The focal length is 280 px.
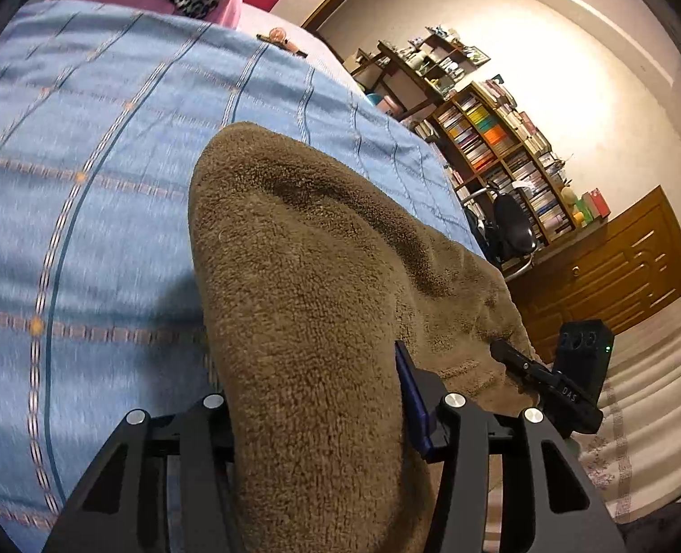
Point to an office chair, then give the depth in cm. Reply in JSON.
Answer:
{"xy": [512, 228], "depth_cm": 157.3}

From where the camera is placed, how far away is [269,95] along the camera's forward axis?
391 millimetres

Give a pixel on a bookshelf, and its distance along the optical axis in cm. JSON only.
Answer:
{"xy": [494, 160], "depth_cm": 192.2}

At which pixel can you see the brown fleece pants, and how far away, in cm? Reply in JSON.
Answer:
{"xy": [311, 294], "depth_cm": 9.1}

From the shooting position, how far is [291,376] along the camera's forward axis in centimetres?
7.4

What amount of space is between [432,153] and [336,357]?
905 mm

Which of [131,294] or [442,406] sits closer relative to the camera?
[442,406]

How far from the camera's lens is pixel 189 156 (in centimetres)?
23.8

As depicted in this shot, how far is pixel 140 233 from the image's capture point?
0.173 m

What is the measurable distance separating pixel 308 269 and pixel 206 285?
37mm

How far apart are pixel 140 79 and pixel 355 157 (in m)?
0.400

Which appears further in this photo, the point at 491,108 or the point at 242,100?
the point at 491,108

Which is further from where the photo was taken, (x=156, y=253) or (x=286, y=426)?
(x=156, y=253)

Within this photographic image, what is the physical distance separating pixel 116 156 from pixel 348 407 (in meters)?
0.277

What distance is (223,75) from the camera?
32.5cm

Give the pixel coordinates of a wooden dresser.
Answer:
(615, 267)

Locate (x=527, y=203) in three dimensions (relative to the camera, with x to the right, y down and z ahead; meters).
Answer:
(1.443, -0.562, 1.723)

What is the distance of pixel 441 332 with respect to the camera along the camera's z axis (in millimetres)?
168

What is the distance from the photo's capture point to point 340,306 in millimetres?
94

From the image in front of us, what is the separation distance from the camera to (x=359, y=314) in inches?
3.87

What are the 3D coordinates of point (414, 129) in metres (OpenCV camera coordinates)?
(0.738, -1.455, 2.395)

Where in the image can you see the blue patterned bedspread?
[83,196]
